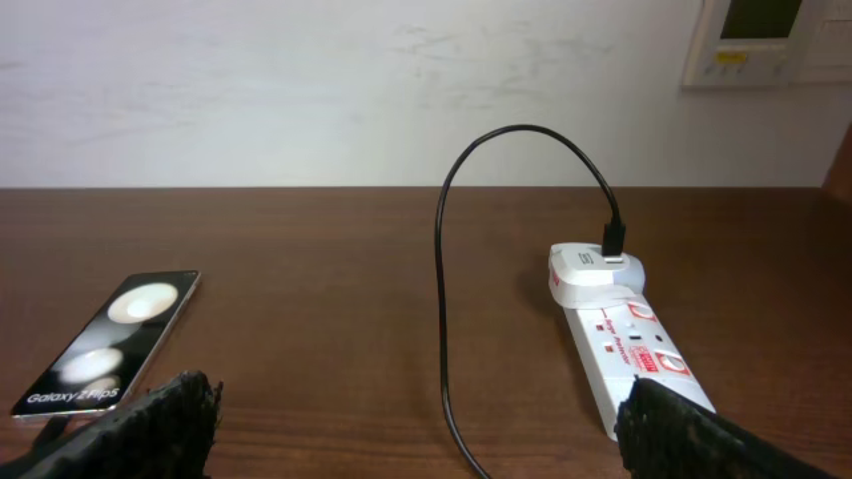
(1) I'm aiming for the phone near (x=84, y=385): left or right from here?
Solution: left
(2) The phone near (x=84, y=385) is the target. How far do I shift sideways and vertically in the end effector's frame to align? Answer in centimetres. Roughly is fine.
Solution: 25 cm to the left; 16 cm down
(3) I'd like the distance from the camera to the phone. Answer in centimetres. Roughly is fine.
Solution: 31 cm
